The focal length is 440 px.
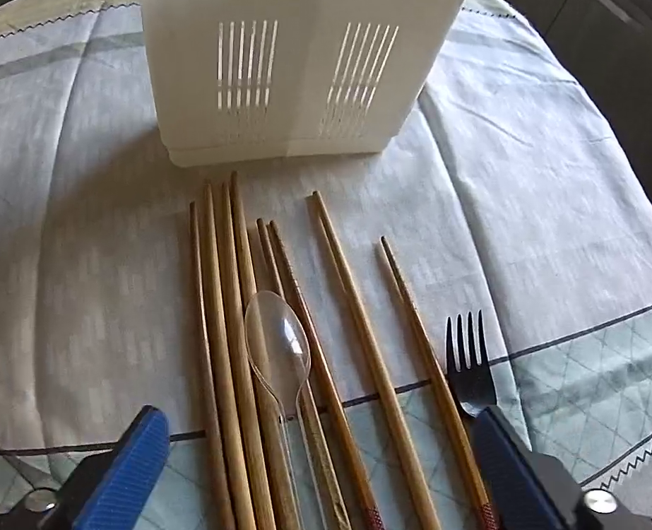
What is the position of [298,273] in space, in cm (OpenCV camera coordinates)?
(-1.4, 0.4, 21.7)

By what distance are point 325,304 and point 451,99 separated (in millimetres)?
197

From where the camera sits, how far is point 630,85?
0.658m

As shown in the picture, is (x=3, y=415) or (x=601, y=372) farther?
(x=601, y=372)

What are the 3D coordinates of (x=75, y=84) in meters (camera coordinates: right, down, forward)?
(-0.176, -0.133, 0.254)

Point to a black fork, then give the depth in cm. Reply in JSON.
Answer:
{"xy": [466, 359], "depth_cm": 21.3}

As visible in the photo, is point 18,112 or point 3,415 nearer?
point 3,415

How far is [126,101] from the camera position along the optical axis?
0.827 feet

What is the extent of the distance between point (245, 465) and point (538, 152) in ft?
0.974

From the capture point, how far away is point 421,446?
0.188 meters

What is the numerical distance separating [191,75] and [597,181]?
31.5 cm

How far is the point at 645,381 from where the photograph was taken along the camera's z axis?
23.1cm

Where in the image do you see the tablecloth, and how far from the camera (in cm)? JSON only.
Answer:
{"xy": [6, 258], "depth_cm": 19.0}

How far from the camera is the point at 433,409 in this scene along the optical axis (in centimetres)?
19.8

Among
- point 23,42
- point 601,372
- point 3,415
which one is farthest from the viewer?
point 23,42

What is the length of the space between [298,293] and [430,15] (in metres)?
0.146

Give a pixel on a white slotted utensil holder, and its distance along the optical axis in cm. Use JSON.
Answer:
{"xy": [316, 11], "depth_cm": 15.7}

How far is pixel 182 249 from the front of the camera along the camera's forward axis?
212 millimetres

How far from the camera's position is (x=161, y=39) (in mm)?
152

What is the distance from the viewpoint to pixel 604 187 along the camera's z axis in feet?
1.004

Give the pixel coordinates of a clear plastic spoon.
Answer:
(280, 338)
